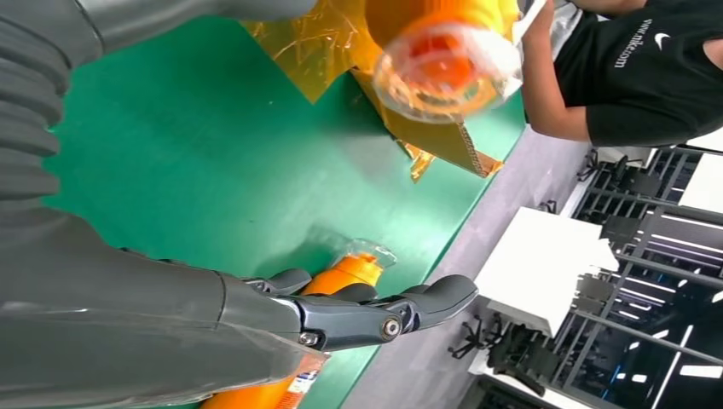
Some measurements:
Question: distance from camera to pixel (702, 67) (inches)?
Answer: 19.0 in

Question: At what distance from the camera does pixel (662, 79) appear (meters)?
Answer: 0.501 m

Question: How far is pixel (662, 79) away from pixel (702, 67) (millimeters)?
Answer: 41 mm

